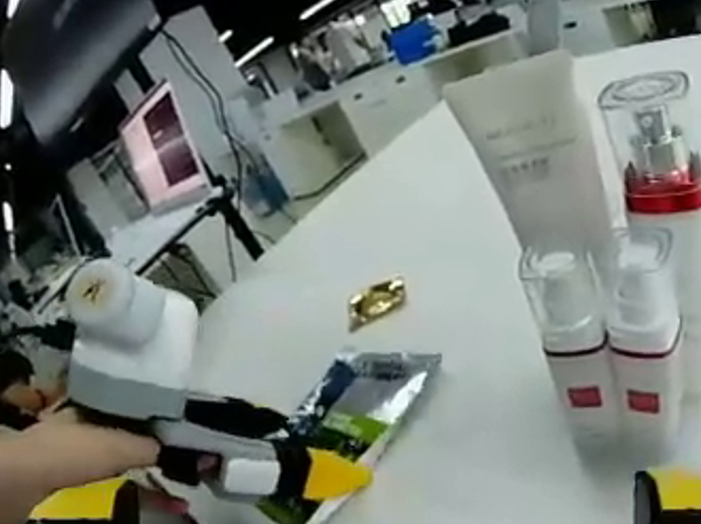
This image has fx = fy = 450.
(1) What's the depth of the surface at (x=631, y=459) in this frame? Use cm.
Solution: Close to 18.1 centimeters.
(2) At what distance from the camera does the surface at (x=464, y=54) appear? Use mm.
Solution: Around 2618 millimeters.
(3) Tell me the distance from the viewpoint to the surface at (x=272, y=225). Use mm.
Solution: Depth: 3954 millimeters.
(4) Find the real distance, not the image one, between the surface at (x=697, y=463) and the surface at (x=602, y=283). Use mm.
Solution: Straight line: 118 millimeters.
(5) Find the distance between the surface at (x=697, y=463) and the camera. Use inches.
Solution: I'd estimate 6.1 inches.
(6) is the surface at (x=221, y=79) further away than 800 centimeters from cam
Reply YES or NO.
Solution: NO.
